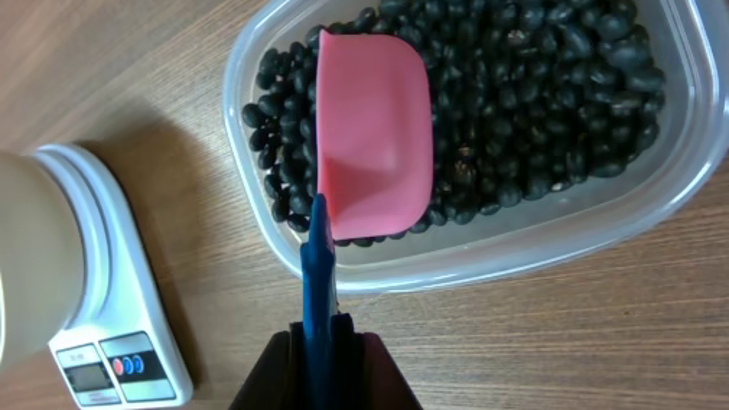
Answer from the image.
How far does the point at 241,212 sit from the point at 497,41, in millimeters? I'd say 184 mm.
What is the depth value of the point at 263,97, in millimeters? About 182 mm.
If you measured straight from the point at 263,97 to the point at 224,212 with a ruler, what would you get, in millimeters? Looks like 137 mm.
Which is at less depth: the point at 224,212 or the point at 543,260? It's the point at 543,260.
